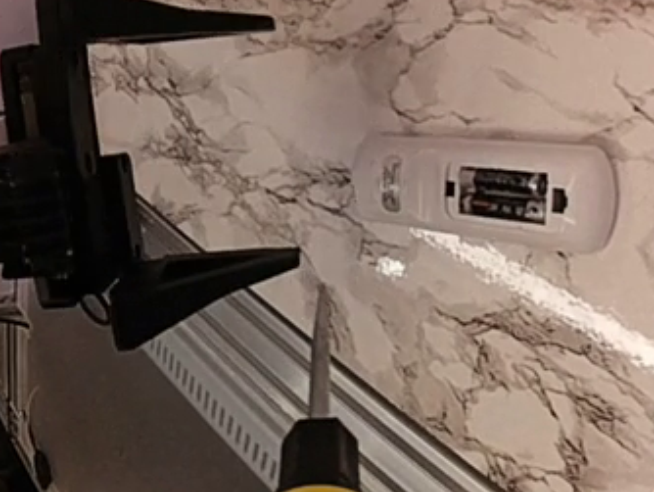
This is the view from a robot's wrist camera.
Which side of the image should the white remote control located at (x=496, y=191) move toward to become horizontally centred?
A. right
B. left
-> B. left
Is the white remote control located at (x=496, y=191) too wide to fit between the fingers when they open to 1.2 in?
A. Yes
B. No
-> A. Yes
